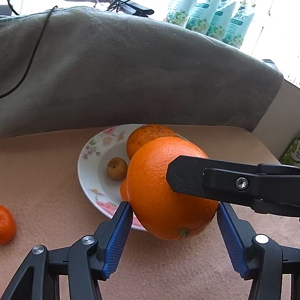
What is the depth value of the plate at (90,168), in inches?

8.3 inches

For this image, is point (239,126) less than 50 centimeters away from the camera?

Yes

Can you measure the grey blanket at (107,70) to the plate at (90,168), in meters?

0.125 meters

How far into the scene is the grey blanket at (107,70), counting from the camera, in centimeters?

21.6 centimeters

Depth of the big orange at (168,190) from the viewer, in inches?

3.7 inches

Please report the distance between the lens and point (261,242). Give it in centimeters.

6.2 centimeters

